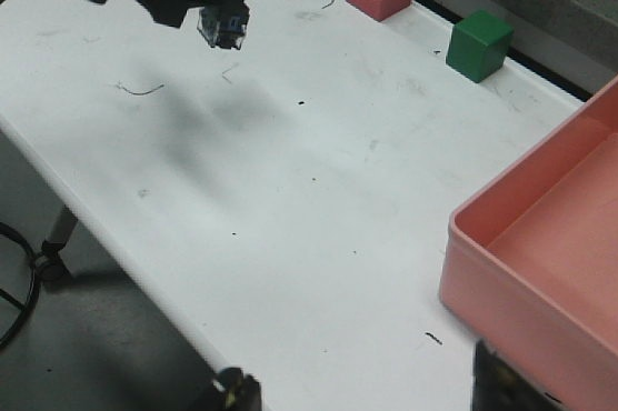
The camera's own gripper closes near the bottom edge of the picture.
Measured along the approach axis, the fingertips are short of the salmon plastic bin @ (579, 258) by 36.2 cm.
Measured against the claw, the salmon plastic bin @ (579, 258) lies right.
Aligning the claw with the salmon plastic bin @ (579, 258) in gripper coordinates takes 19.7 cm to the right and 10.5 cm down.
